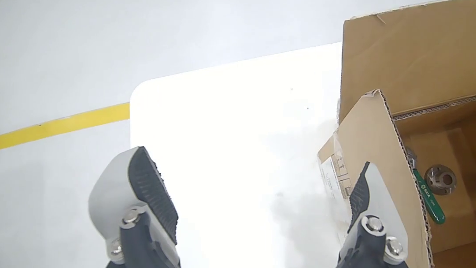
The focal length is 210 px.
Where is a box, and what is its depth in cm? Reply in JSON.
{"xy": [444, 80], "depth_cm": 23.1}
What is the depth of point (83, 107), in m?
1.220
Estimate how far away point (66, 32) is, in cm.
133.1
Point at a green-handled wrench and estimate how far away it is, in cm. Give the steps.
Position in the image: (433, 207)
Endpoints: (406, 151), (441, 224)
Apparent size = sqrt((441 - 406)^2 + (224 - 151)^2) = 81 px
Physical size ≈ 14.3 cm
Distance = focal length * physical size / apparent size = 210 * 14.3 / 81 = 37.1 cm
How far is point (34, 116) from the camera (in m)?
1.245
